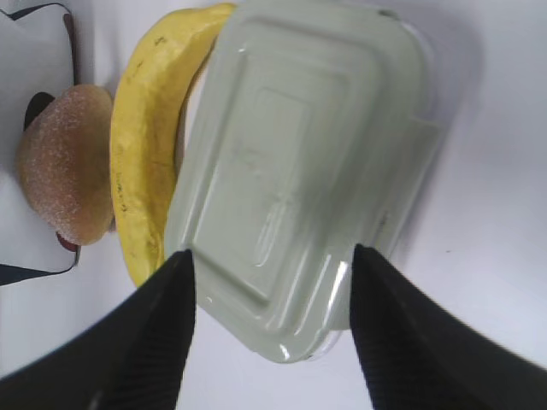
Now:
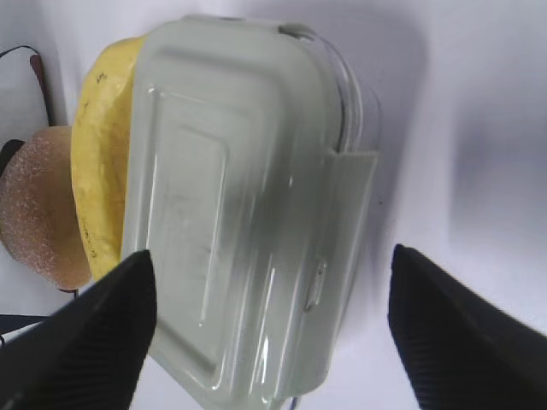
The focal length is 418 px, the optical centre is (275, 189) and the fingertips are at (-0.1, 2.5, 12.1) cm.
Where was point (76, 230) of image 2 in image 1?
[103, 185]
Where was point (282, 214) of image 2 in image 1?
[360, 170]
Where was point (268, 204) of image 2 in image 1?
[348, 161]
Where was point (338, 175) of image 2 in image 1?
[416, 140]
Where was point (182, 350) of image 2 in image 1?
[234, 289]
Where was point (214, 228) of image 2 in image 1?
[285, 180]
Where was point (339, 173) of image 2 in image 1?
[417, 138]
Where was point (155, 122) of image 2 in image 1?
[237, 82]
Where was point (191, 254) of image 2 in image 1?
[257, 201]
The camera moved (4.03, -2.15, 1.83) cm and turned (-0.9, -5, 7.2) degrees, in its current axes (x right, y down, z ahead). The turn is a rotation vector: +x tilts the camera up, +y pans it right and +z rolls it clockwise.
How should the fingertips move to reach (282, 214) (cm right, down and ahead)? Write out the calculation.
Same point in image 1: (360, 170)
Lens distortion: small
Without the rotation = (360, 170) rotated by (0.9, 5, -7.2) degrees = (395, 150)
Parallax in x = 395 − 282 = 113 px
Pixels from centre = 395 − 275 = 120 px
Depth = (focal length × move right − pixels from centre × move ahead) / parallax = (418 × 4.03 − 120 × 1.83) / 113 = (1684.54 − 219.6) / 113 = 1464.94 / 113 = 13.0 cm
Right of the camera = (x − centre x) × depth / focal length = (282 − 275) × 13.0 / 418 = 0.2 cm
Down from the camera = (y − centre y) × depth / focal length = (214 − 189) × 13.0 / 418 = 0.8 cm
Offset = (right, down, depth) − fingertips = (0.2, 0.8, 13.0) − (-0.1, 2.5, 12.1) = (0.3, -1.7, 0.9) cm
Between the fingers? maybe
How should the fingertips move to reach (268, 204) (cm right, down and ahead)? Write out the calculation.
Same point in image 1: (348, 161)
Lens distortion: small
Without the rotation = (348, 161) rotated by (0.9, 5, -7.2) degrees = (382, 142)
Parallax in x = 382 − 268 = 114 px
Pixels from centre = 382 − 275 = 107 px
Depth = (focal length × move right − pixels from centre × move ahead) / parallax = (418 × 4.03 − 107 × 1.83) / 114 = (1684.54 − 195.81) / 114 = 1488.73 / 114 = 13.1 cm
Right of the camera = (x − centre x) × depth / focal length = (268 − 275) × 13.1 / 418 = -0.2 cm
Down from the camera = (y − centre y) × depth / focal length = (204 − 189) × 13.1 / 418 = 0.5 cm
Offset = (right, down, depth) − fingertips = (-0.2, 0.5, 13.1) − (-0.1, 2.5, 12.1) = (-0.1, -2.0, 1.0) cm
Between the fingers? no
